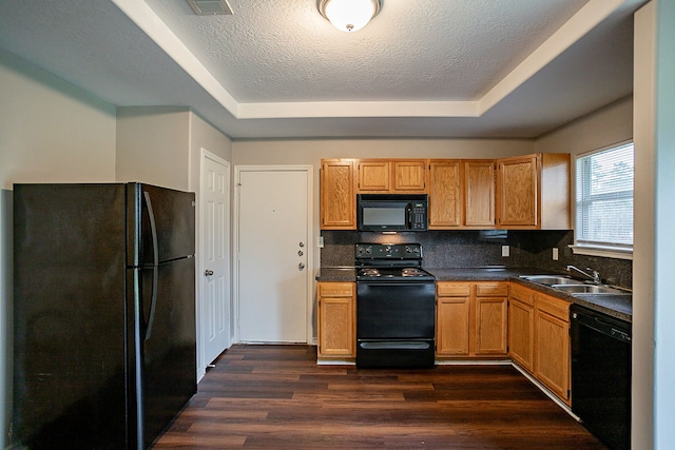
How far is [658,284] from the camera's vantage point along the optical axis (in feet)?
4.49

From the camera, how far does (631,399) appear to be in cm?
165

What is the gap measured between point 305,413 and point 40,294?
1.85 m

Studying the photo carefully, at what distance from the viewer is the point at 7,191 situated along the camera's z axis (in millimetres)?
1860

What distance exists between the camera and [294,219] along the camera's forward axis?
3.59m

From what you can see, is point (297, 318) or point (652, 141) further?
point (297, 318)

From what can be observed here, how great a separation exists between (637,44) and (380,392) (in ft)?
8.89

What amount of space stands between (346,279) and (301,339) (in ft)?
3.62

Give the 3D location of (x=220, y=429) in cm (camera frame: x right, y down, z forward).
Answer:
(-79, 139, 212)

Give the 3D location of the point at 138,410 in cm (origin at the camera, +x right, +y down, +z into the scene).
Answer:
(-117, 109, 183)

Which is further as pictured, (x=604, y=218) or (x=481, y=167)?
(x=481, y=167)

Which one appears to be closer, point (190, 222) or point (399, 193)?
point (190, 222)

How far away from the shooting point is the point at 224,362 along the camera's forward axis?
3133 mm

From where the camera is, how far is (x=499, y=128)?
3.25 meters

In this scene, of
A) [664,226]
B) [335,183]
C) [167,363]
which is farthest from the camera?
[335,183]

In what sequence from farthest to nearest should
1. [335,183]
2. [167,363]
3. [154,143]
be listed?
[335,183], [154,143], [167,363]

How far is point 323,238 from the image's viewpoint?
3586 mm

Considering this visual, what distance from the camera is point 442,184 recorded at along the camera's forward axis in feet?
10.8

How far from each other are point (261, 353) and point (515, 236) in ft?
10.3

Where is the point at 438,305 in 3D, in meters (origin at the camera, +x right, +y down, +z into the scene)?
(0.97, 0.77, 3.00)

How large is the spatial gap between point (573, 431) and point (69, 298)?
3.29 meters

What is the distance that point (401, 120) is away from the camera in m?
3.00

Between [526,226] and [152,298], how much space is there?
3.26 meters
